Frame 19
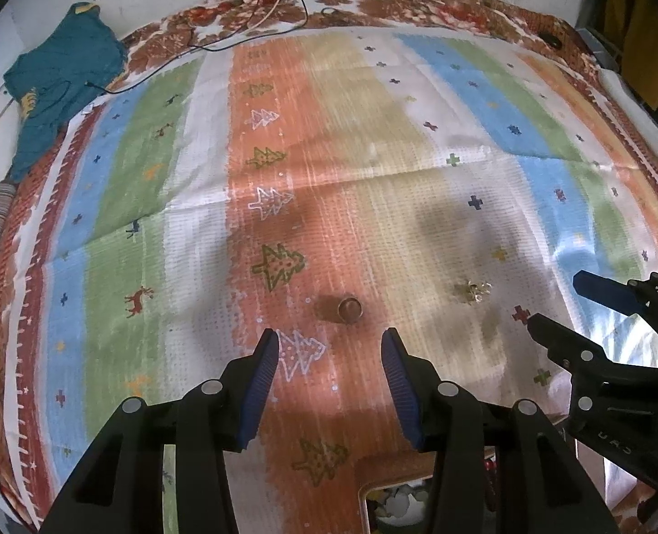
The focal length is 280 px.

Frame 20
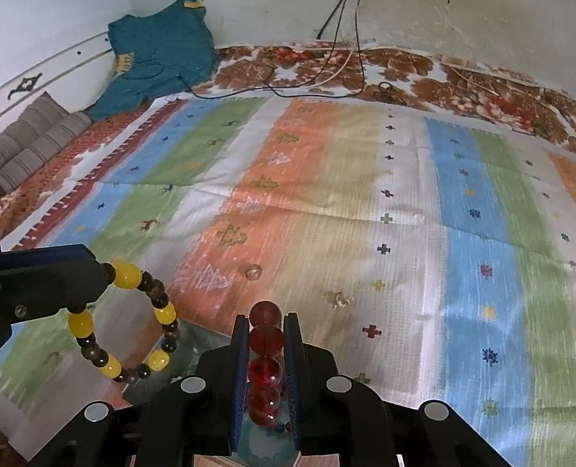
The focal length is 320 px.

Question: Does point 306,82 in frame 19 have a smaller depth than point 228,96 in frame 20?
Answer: yes

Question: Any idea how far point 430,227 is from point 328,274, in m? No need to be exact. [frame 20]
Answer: 0.16 m

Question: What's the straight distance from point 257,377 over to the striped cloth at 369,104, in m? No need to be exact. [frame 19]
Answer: 0.32 m

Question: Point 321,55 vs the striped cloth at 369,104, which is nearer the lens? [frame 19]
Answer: the striped cloth at 369,104

